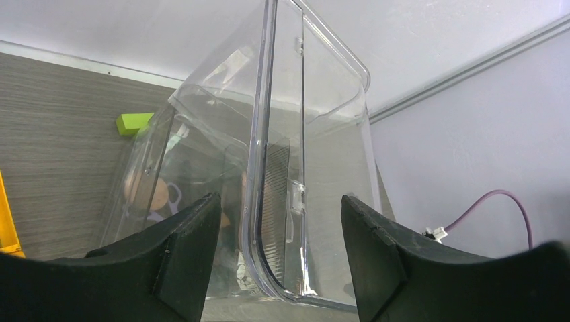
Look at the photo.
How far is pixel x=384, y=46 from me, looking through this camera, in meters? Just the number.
0.639
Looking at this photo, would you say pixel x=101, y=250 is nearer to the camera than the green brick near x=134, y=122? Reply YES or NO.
YES
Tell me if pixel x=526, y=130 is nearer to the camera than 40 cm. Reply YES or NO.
NO
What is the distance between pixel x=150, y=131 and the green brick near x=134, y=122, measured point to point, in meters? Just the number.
0.025
